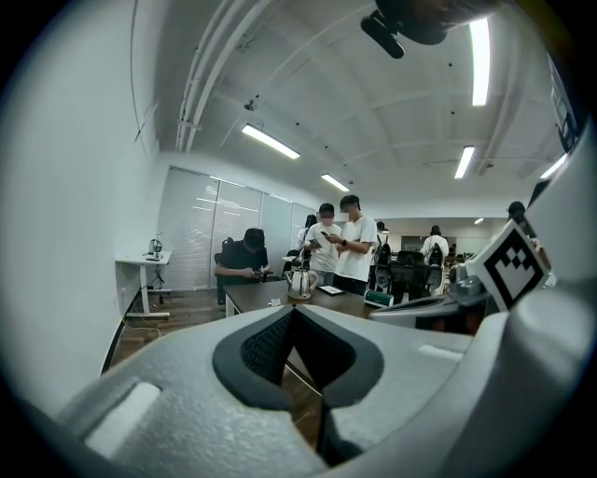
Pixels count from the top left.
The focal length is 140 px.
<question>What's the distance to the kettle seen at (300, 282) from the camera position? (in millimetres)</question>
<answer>about 874 millimetres</answer>
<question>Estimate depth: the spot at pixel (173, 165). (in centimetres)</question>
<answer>about 205.4 centimetres</answer>
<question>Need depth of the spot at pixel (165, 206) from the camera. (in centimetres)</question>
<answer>about 203.7 centimetres</answer>
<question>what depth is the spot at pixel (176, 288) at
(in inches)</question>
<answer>about 84.2 inches</answer>
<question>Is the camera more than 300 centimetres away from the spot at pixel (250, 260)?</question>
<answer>no</answer>
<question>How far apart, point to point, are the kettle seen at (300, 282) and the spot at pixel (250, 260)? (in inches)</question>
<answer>about 29.5 inches</answer>
